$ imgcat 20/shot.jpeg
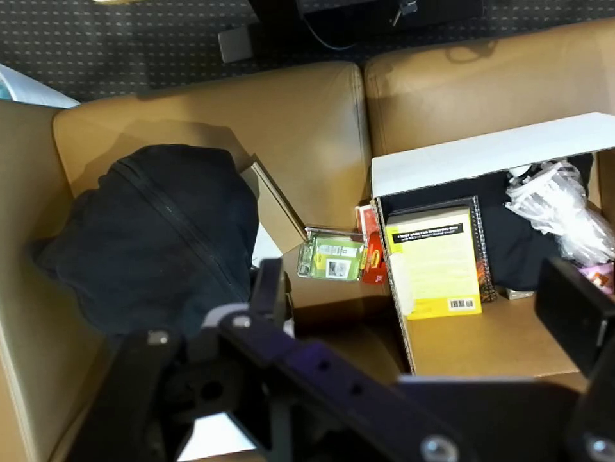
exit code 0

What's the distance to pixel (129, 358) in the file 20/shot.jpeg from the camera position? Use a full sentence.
Seen from the camera, pixel (129, 358) in the file 20/shot.jpeg lies at a depth of 10.3 cm.

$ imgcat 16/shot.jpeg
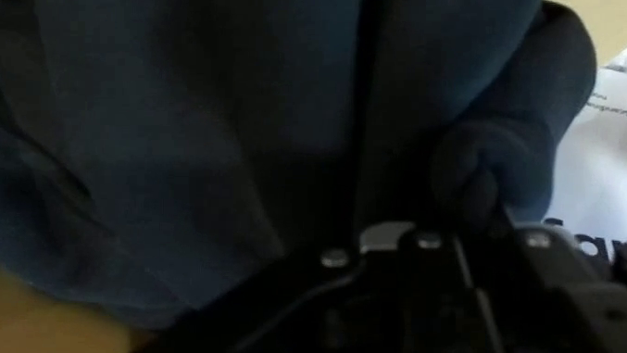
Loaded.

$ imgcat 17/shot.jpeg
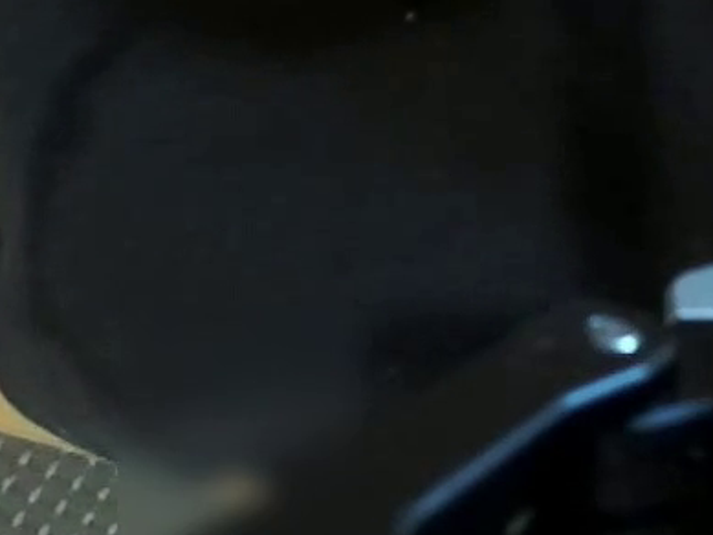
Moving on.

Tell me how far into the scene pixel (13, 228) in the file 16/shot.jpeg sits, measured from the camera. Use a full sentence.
Pixel (13, 228) in the file 16/shot.jpeg sits 19.9 cm from the camera.

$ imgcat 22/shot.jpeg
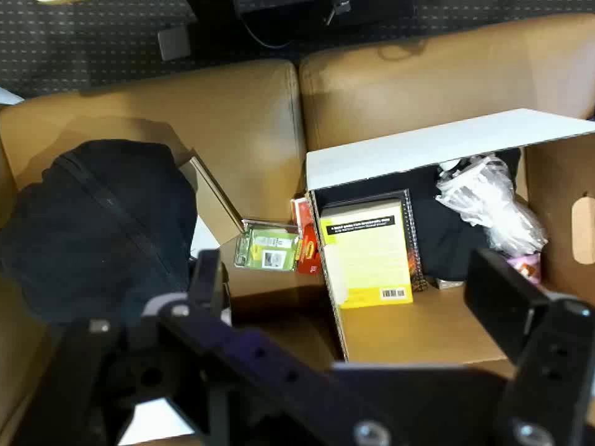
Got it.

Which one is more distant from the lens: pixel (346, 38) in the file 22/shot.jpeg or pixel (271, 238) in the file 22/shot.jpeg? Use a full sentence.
Out of pixel (346, 38) in the file 22/shot.jpeg and pixel (271, 238) in the file 22/shot.jpeg, the one further from the camera is pixel (346, 38) in the file 22/shot.jpeg.

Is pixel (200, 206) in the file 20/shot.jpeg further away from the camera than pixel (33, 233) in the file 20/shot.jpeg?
no

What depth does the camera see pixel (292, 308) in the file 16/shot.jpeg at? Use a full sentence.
Pixel (292, 308) in the file 16/shot.jpeg lies at roughly 10.8 cm from the camera.

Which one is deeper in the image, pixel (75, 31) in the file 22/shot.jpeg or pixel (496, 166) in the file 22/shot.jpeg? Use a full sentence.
Of pixel (496, 166) in the file 22/shot.jpeg and pixel (75, 31) in the file 22/shot.jpeg, the one farther from the camera is pixel (75, 31) in the file 22/shot.jpeg.

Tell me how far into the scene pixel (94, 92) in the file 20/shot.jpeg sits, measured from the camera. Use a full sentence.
From where the picture was taken, pixel (94, 92) in the file 20/shot.jpeg is about 115.7 cm away.

